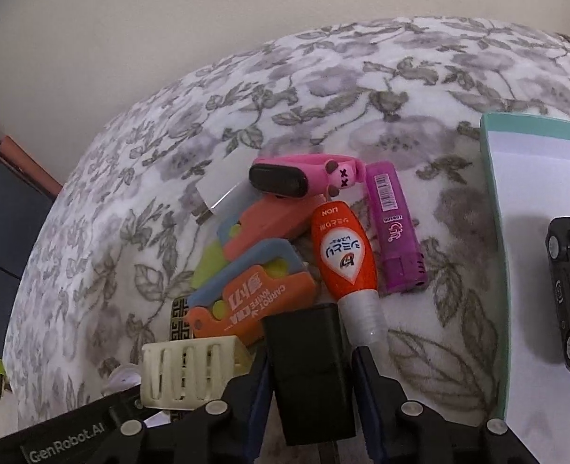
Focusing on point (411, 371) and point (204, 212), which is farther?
point (204, 212)

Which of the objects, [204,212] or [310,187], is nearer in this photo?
[310,187]

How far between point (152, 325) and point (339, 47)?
35.6 cm

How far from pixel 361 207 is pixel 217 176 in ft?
0.333

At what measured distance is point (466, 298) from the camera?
0.115 metres

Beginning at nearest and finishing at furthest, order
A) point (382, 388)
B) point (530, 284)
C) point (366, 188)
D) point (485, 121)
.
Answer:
point (382, 388) < point (530, 284) < point (485, 121) < point (366, 188)

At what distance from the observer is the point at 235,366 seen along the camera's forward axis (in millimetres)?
103

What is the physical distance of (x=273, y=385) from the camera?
0.309ft

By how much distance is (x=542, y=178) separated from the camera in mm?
120

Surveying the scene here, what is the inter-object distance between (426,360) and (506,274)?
53 mm

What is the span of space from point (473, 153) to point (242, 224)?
0.154 metres

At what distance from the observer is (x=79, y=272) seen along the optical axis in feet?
0.972

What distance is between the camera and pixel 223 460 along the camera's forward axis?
0.181ft

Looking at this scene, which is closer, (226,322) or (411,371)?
(411,371)

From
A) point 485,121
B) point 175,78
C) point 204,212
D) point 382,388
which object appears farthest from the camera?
point 175,78

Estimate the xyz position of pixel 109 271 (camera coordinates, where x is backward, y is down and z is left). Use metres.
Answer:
(-0.257, 0.033, 0.181)

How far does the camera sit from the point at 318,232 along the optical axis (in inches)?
5.76

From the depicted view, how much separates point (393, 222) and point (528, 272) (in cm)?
7.6

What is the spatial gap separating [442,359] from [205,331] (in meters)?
0.118

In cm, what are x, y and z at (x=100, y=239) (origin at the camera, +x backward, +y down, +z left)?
(-30.3, 0.1, 22.7)

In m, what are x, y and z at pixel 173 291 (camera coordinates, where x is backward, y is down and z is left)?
(-0.198, 0.041, 0.083)

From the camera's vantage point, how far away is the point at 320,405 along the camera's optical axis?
0.086m

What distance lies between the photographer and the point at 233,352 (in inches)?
4.18
